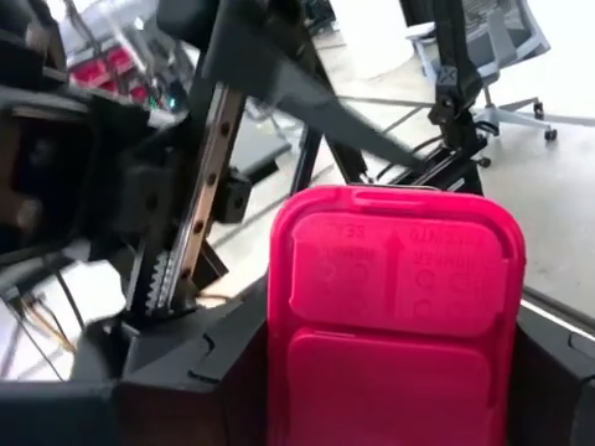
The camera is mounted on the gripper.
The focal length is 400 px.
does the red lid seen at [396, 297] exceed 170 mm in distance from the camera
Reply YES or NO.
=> NO
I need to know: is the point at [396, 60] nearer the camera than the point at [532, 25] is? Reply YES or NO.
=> NO
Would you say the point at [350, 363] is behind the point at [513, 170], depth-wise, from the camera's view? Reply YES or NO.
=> NO
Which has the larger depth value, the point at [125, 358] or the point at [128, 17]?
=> point at [128, 17]
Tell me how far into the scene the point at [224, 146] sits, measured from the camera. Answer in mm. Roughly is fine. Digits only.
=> 163
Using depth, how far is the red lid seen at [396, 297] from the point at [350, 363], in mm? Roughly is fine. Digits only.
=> 15
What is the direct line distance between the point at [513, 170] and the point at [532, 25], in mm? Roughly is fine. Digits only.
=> 747
